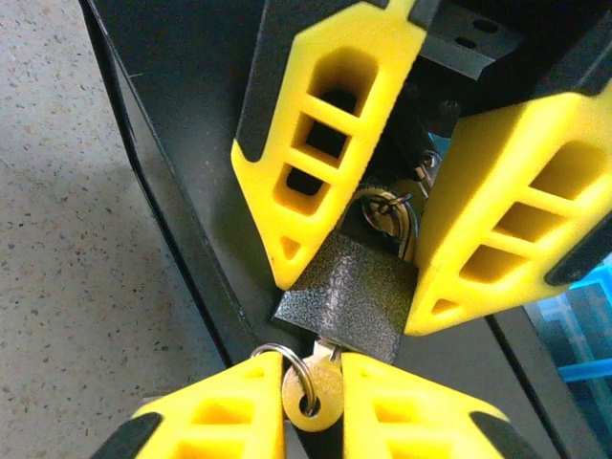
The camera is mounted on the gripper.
pixel (23, 177) vs pixel (480, 170) closest: pixel (480, 170)
estimated 3D distance, pixel (396, 436) to pixel (14, 277): 200 mm
pixel (168, 133) camera range: 99 mm
pixel (277, 323) range from camera: 94 mm
pixel (263, 357) vs pixel (396, 436) closest: pixel (396, 436)
pixel (23, 177)–pixel (263, 357) distance: 194 mm
real distance pixel (277, 323) to pixel (168, 133): 58 mm
camera depth of pixel (14, 277): 182 mm
